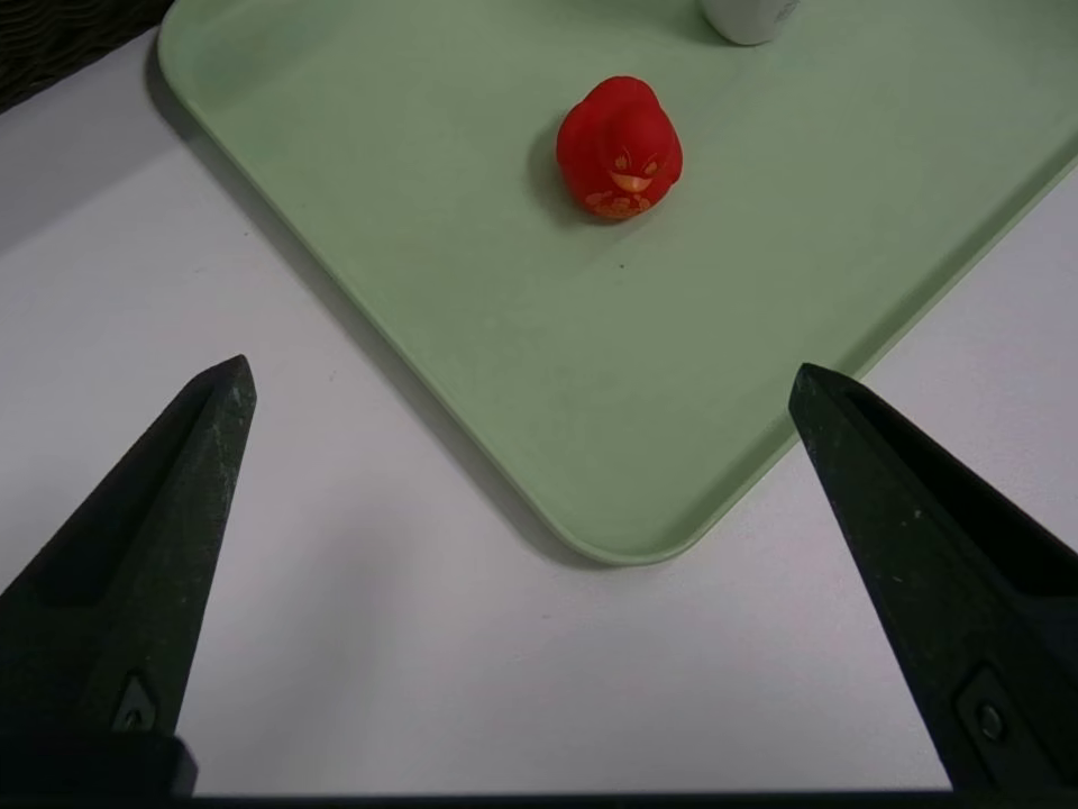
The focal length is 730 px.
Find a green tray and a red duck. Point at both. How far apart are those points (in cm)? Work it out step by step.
Green tray: at (605, 341), depth ≈ 26.0 cm
Red duck: at (620, 153), depth ≈ 24.2 cm
Difference across the image ≈ 6.1 cm
Depth difference = 26.0 - 24.2 = 1.8 cm
Total distance = sqrt(difference across the image^2 + depth difference^2) = sqrt(6.1^2 + 1.8^2) = 6.4 cm
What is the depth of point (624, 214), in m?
0.26
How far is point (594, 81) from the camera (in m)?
0.29
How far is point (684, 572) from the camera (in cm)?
24.2
